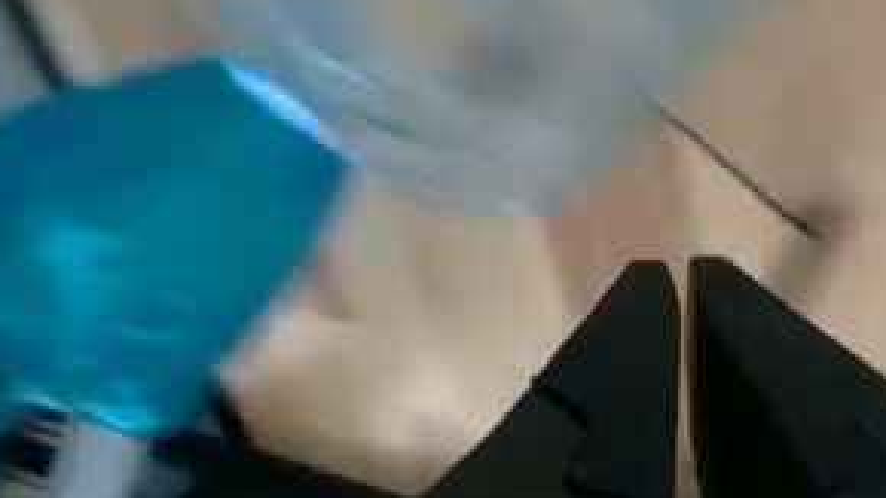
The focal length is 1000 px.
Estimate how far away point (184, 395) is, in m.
0.24
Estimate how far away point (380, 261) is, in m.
0.31
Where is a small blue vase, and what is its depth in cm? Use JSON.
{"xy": [105, 227], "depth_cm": 22.5}
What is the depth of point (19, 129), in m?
0.24
